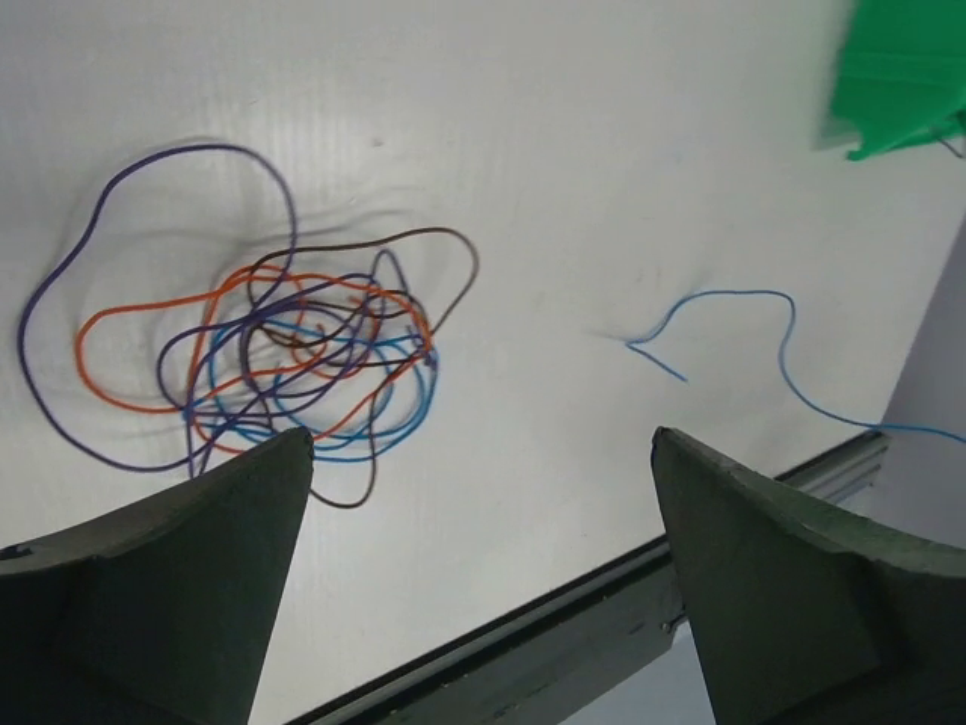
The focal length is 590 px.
Relative to the gripper, the knot at x=287, y=340 is on the left.
